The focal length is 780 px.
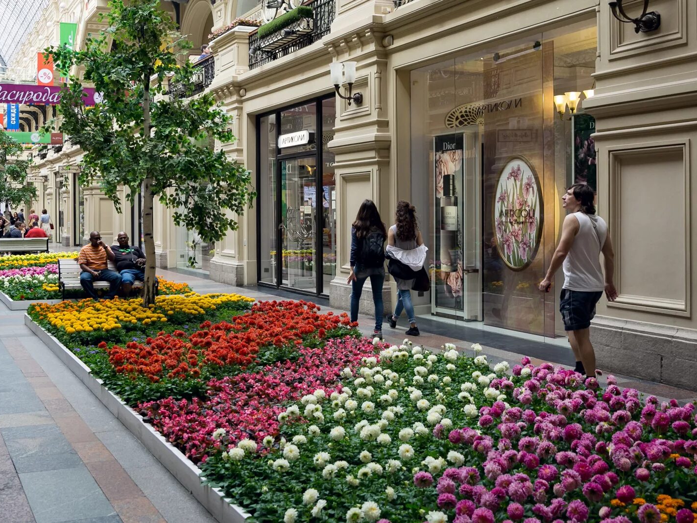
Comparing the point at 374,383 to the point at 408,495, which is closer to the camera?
the point at 408,495

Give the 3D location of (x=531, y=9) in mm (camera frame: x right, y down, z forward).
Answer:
(2234, -3085, 9570)

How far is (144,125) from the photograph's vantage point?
1198 centimetres

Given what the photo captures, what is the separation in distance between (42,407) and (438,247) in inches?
272

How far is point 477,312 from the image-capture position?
38.1 feet

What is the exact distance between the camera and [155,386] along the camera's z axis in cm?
661

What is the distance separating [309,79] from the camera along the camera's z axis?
1520 cm

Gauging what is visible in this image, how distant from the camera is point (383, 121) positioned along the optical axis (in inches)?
498

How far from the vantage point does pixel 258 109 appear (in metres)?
17.5

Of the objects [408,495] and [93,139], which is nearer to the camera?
[408,495]

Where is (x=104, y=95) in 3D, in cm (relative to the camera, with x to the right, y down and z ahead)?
(-367, -249, 1179)

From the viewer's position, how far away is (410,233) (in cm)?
1051

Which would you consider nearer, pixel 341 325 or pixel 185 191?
pixel 341 325

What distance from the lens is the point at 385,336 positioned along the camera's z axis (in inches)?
411

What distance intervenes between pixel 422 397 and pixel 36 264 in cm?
1863

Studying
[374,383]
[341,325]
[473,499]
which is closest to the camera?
[473,499]

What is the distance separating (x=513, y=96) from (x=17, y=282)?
454 inches

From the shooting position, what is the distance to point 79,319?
10.6 meters

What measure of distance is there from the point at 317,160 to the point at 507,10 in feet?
20.4

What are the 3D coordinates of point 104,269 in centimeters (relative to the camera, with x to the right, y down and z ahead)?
(-433, 15, 1388)

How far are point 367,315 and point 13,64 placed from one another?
74.9 meters

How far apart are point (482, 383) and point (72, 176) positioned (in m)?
39.6

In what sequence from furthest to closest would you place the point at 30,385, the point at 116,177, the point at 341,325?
1. the point at 116,177
2. the point at 341,325
3. the point at 30,385
